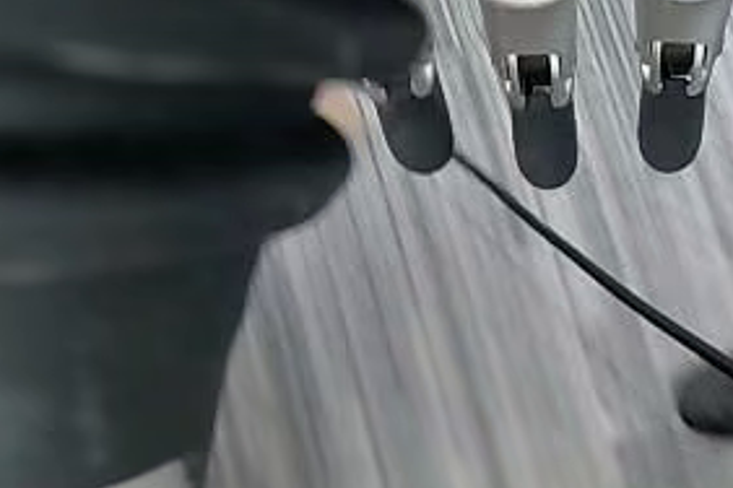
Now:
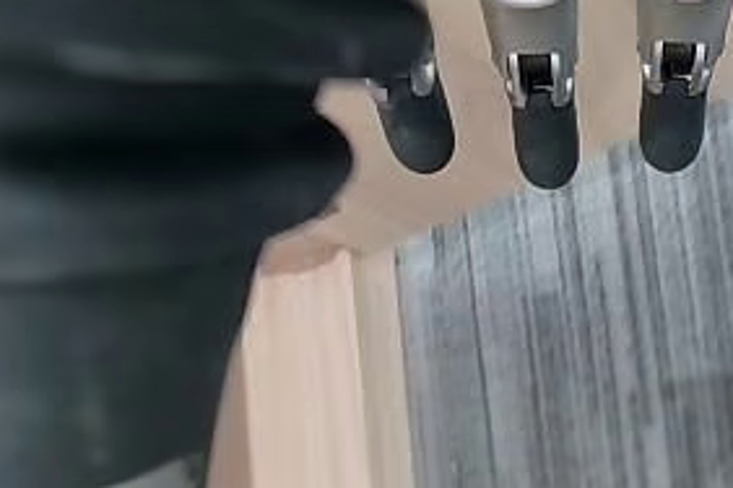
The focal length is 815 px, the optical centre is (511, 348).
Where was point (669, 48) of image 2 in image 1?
on the gripper
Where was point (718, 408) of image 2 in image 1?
[297, 479]
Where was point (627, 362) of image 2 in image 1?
hidden
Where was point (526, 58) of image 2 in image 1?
on the gripper
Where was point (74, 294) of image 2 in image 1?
on the gripper
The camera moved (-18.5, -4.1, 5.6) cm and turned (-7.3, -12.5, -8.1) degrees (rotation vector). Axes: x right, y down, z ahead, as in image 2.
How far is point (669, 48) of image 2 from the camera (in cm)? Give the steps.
In image 1: it moves with the camera, so can't triangulate
Depth by eye ≈ 15.3 cm
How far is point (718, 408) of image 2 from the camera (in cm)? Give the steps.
In image 1: (297, 479)
Lens distortion: small
Without the rotation = (297, 479) rotated by (7.3, 12.5, 8.1) degrees = (472, 354)
Disparity in x = 472 - 718 = -246 px
Pixels from centre = 472 - 511 = -39 px
Depth = (focal length * move right - pixels from centre * move ahead) / disparity = (815 * (-18.5) - (-39) * 5.6) / (-246) = (-15077.5 - (-218.4)) / (-246) = -14859.1 / (-246) = 60.4 cm
